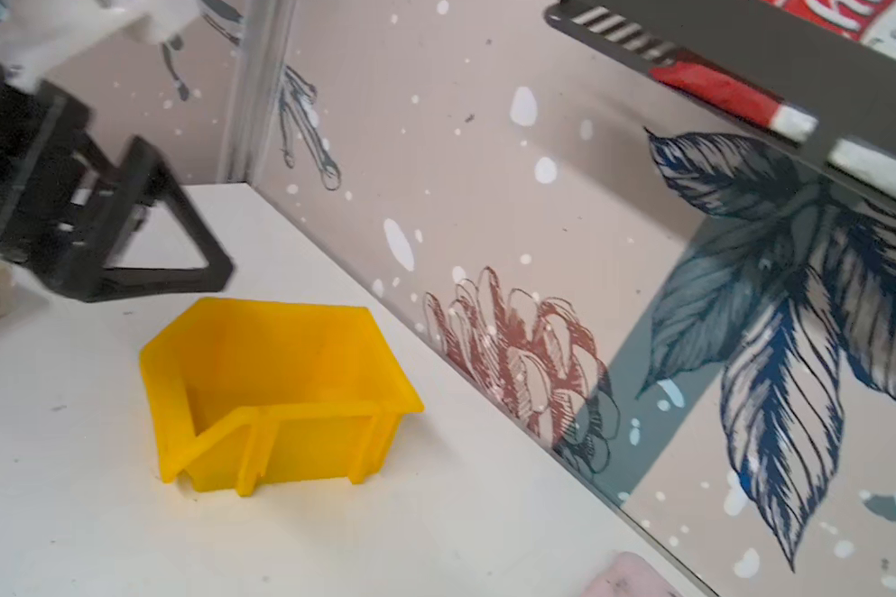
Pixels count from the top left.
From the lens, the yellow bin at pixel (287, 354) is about twenty inches away.
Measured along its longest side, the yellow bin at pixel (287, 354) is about seven inches.
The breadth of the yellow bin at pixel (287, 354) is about five inches.
